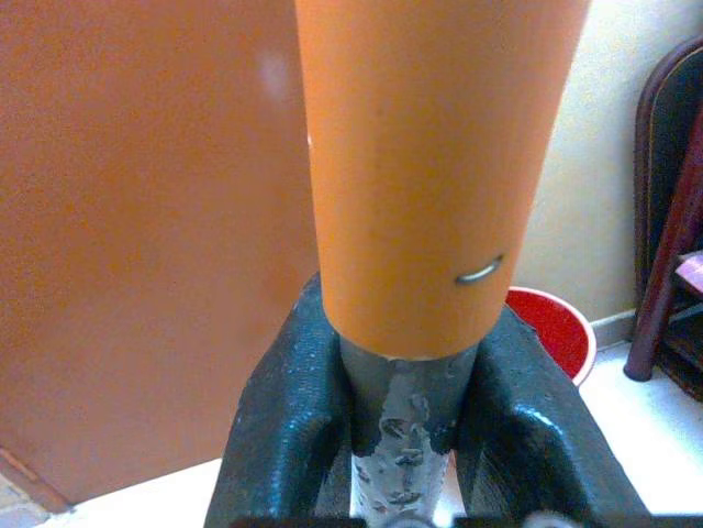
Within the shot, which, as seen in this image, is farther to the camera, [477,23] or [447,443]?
[447,443]

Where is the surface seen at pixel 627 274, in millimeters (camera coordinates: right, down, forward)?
(560, 22, 928)

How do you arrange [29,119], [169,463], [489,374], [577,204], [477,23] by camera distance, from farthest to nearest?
[169,463]
[577,204]
[29,119]
[489,374]
[477,23]

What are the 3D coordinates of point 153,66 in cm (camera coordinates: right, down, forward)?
(-24.8, -23.9, 53.8)

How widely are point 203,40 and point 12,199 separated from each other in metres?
0.334

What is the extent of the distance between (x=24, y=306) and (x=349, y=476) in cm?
79.4

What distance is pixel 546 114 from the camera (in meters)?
0.049

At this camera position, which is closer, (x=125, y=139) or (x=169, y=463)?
(x=125, y=139)

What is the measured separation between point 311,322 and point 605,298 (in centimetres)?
103.9

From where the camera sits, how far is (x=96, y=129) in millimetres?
564

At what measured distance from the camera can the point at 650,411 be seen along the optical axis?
0.885 m

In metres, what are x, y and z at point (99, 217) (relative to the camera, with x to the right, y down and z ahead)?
(-0.367, -0.066, 0.630)

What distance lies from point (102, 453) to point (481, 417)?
1.040m

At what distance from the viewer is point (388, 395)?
0.064 m

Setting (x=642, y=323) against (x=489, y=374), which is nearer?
(x=489, y=374)

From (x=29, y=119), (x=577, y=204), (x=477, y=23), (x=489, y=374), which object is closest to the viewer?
(x=477, y=23)

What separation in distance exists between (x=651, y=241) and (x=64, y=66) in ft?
3.071

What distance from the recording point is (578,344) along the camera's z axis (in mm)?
743

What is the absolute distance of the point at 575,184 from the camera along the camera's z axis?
77.3 cm

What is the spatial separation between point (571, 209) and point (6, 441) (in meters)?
1.119

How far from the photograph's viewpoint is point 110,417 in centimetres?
84.2

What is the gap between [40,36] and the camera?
0.497m

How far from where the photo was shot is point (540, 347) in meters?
0.069
